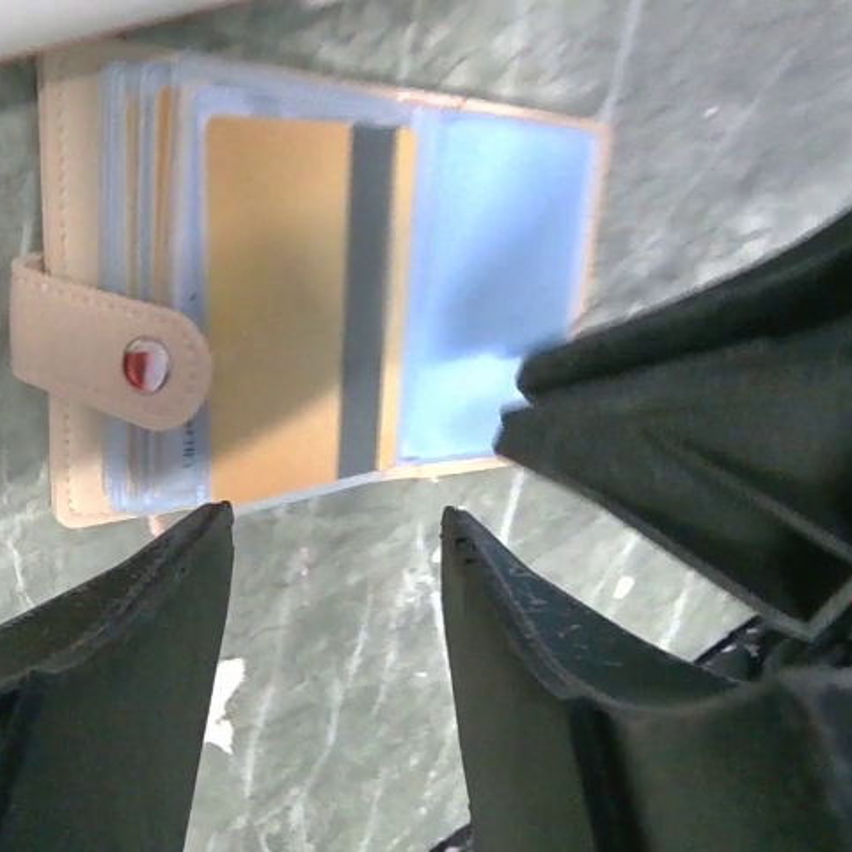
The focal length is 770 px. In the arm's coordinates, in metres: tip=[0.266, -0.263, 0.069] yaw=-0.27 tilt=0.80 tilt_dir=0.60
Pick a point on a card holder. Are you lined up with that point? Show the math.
Card holder: pixel (338, 220)
Where the gripper would land if lowered vertically: (248, 462)
Offset right in the picture ~ 0.022 m
Offset up in the picture ~ 0.055 m
Picture right, in the arm's axes = (cos(yaw), sin(yaw)) = (cos(-0.27), sin(-0.27)) = (0.964, -0.267)
Picture up, in the arm's axes = (-sin(yaw), cos(yaw)) = (0.267, 0.964)
Move = offset right * picture right + offset up * picture up = 0.022 * (0.964, -0.267) + 0.055 * (0.267, 0.964) = (0.036, 0.047) m
New position = tip + move = (0.266, -0.263) + (0.036, 0.047) = (0.302, -0.216) m
Length of the move = sqrt(0.036**2 + 0.047**2) = 0.059 m
Lined up (within 0.02 m)? 0.059 >= 0.02, so no
